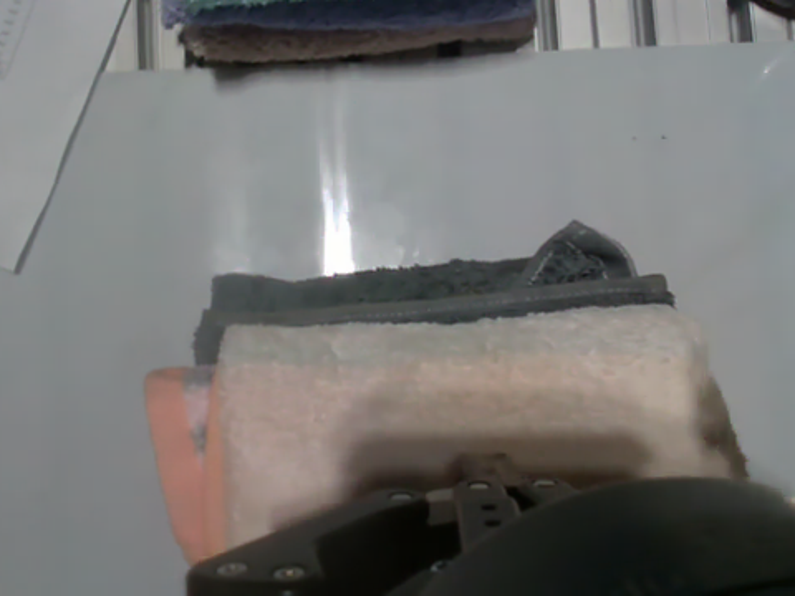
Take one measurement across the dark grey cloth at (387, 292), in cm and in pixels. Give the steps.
Actual size ≈ 16.4 cm
Opposite edges: (203, 316), (632, 262)
Apparent size = √((632 − 203)² + (316 − 262)²) = 432 px
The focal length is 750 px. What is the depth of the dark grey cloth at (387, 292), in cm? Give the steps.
Depth = focal length × actual size / apparent size = 750 × 16.4 / 432 = 28.5 cm
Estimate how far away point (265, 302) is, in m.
0.29
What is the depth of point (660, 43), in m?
0.35
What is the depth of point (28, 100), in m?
0.34
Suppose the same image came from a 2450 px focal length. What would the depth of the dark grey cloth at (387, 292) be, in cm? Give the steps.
Depth = focal length × actual size / apparent size = 2450 × 16.4 / 432 = 93.0 cm
